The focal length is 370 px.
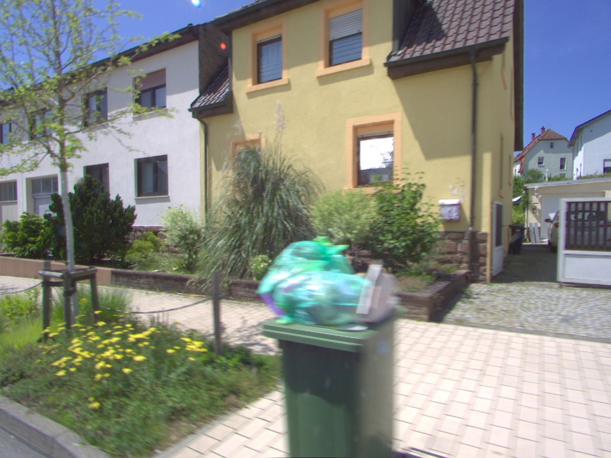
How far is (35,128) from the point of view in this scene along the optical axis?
13.5 ft

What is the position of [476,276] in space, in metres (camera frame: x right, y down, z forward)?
(3.47, 0.94, 7.55)

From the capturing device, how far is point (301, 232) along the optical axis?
7.74 meters

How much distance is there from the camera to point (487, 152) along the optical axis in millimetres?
7479

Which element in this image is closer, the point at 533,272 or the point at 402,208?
the point at 402,208

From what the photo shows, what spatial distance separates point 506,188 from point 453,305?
6.50m

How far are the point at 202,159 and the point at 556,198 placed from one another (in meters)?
16.5

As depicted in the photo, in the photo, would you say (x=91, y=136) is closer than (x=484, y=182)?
Yes

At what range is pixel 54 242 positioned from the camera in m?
11.1

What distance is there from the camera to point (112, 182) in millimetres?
14215

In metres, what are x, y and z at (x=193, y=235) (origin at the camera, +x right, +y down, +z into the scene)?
(-2.56, 0.14, 8.56)

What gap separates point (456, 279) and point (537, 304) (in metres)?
1.29

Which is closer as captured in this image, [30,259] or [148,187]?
[30,259]

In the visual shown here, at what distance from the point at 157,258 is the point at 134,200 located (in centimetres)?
412

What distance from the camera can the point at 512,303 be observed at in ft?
19.7

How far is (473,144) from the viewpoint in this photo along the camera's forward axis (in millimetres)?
7580

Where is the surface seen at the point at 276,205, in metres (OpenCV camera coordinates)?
(-0.59, -0.46, 7.59)

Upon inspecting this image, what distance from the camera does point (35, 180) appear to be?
18.1 metres

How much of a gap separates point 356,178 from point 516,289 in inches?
163

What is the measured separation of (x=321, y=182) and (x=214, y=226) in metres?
2.98

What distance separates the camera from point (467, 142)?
7.67 m

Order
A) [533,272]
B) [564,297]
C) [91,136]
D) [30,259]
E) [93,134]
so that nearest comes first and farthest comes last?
[91,136]
[93,134]
[564,297]
[533,272]
[30,259]

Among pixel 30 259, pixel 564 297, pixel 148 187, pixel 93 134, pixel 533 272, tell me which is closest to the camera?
pixel 93 134
